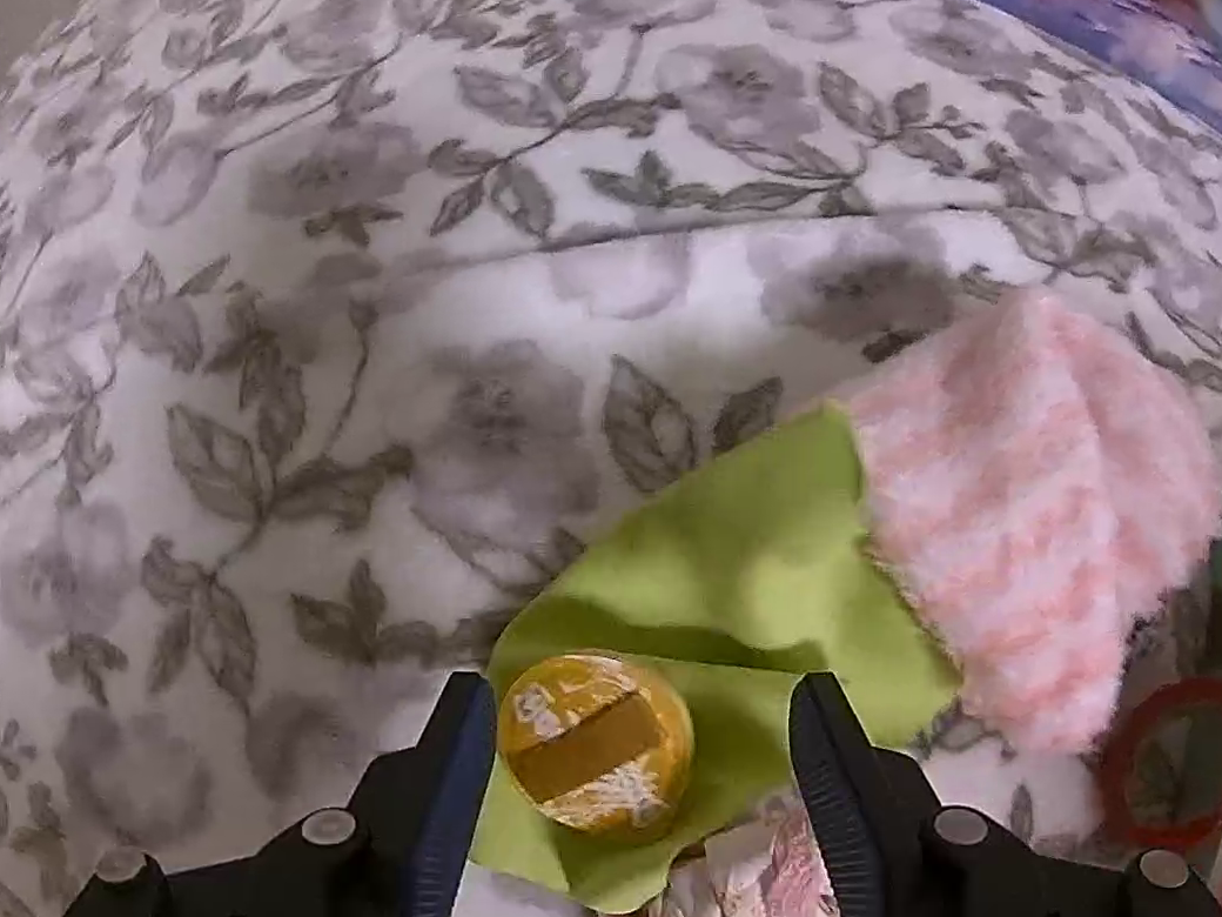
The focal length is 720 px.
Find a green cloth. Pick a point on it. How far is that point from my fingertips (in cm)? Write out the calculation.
Where the fingertips would meet: pixel (635, 693), depth ≈ 13.1 cm
Green cloth: pixel (742, 581), depth ≈ 17.2 cm
Ahead = object depth - fingertip depth = 17.2 - 13.1 = 4.1 cm
Right of the fingertips ≈ 2.6 cm
Down from the fingertips ≈ -1.7 cm
Distance = sqrt(ahead^2 + right^2 + down^2) = sqrt(4.1^2 + 2.6^2 + (-1.7)^2) = 5.1 cm
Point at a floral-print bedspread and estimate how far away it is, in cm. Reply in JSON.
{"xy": [395, 226], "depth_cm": 23.9}
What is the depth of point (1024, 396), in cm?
15.6
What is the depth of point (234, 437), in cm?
21.3
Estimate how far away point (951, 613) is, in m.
0.15
